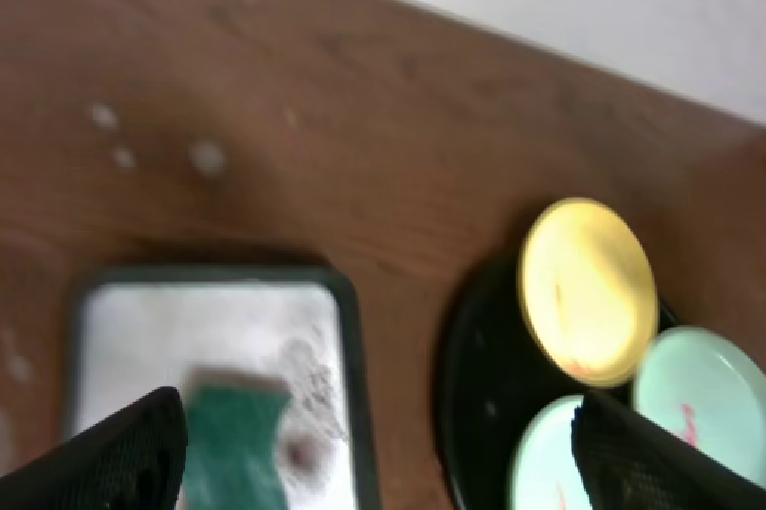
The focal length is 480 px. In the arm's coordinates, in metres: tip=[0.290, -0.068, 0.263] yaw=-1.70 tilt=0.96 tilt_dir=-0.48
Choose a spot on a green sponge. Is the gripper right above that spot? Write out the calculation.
Green sponge: at (231, 478)
Where the gripper would land: (204, 444)
Gap right in the image ≈ 0.019 m
Gap up in the image ≈ -0.020 m
Image right, in the arm's axes = (cos(yaw), sin(yaw)) = (cos(-1.70), sin(-1.70)) = (-0.129, -0.992)
Image up, in the arm's axes = (-sin(yaw), cos(yaw)) = (0.992, -0.129)
Move = gap right × image right + gap up × image up = 0.019 × (-0.129, -0.992) + (-0.020) × (0.992, -0.129) = (-0.022, -0.016) m
Target = tip + move = (0.290, -0.068) + (-0.022, -0.016) = (0.268, -0.084) m
Length of the move = √((-0.022)² + (-0.016)²) = 0.027 m
Lined up (within 0.02 m)? 0.027 ≥ 0.02, so no
